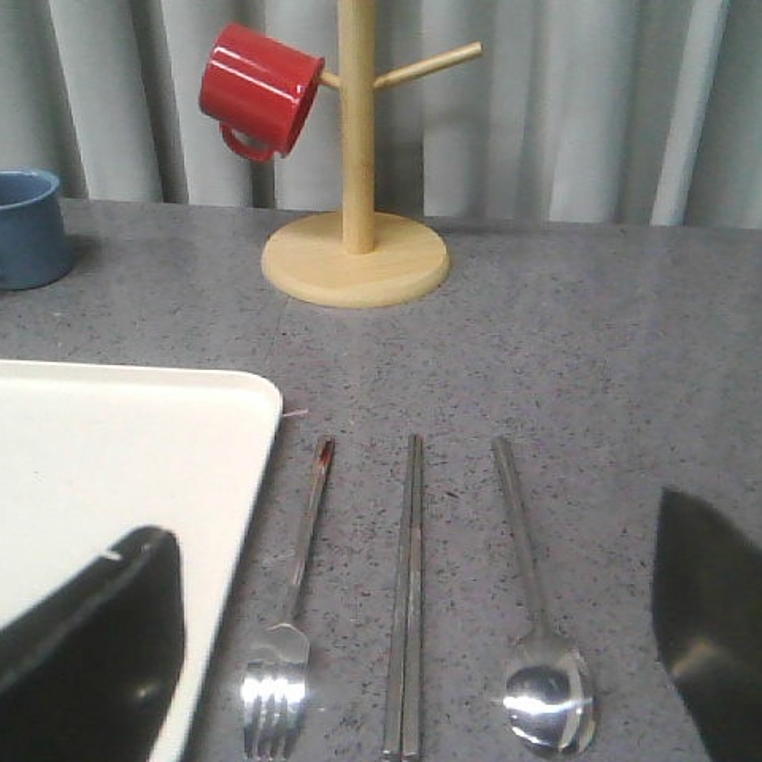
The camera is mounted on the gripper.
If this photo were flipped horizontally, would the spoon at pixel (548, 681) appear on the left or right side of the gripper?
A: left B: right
A
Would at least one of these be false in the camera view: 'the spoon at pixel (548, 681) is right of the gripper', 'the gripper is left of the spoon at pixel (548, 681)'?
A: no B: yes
A
